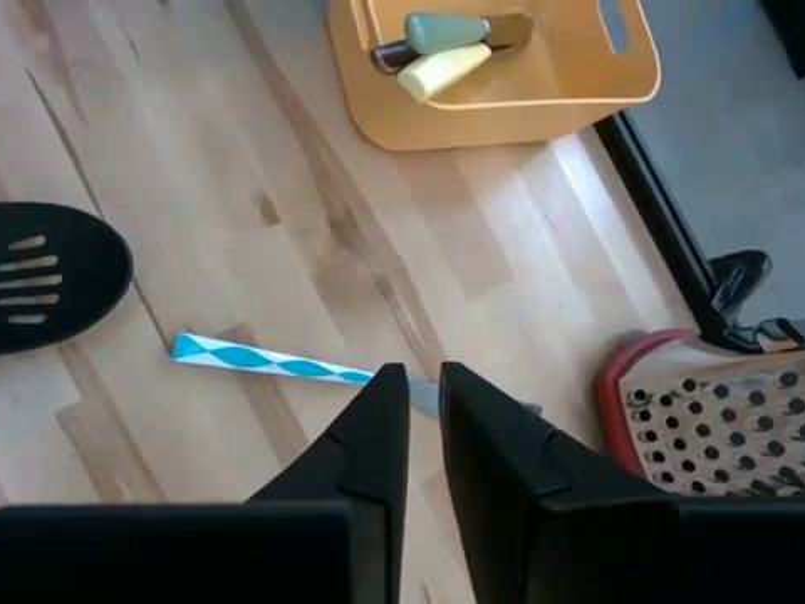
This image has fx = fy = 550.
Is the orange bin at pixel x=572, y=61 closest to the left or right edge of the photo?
right
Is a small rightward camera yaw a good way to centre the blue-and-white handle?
no
